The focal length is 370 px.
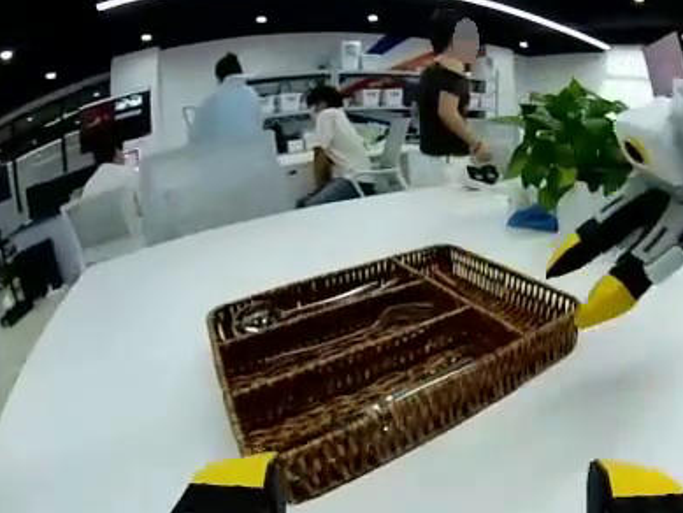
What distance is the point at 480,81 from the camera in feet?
15.265

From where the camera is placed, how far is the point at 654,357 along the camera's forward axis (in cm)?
27.9

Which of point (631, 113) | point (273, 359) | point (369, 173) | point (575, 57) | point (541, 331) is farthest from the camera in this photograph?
point (575, 57)

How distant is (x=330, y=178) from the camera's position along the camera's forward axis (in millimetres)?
2465

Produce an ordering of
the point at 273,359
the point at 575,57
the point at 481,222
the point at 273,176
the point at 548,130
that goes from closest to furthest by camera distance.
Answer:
the point at 273,359, the point at 548,130, the point at 481,222, the point at 273,176, the point at 575,57

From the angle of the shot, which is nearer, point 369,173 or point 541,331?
point 541,331

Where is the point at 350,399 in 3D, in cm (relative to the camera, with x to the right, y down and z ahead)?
(0.4, 12.6, 31.5)

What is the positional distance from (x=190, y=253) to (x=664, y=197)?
87.2 centimetres

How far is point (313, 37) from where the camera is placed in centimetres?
459.5

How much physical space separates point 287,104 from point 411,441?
15.897 ft

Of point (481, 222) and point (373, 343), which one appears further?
point (481, 222)

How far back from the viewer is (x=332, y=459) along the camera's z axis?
0.735ft

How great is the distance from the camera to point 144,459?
0.270m

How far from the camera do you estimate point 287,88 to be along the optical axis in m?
4.650

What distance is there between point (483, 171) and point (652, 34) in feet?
14.745

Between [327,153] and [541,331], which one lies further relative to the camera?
[327,153]

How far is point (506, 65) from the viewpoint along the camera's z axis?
4685 millimetres

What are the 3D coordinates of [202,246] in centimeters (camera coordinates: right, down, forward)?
(-34.5, -2.7, 87.1)

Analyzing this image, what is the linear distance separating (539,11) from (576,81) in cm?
440.2

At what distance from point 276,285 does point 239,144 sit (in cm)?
65.1

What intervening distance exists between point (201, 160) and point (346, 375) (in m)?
0.924

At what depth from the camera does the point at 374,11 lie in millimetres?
4291

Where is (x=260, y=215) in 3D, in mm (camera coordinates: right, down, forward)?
(-243, -121, 1083)
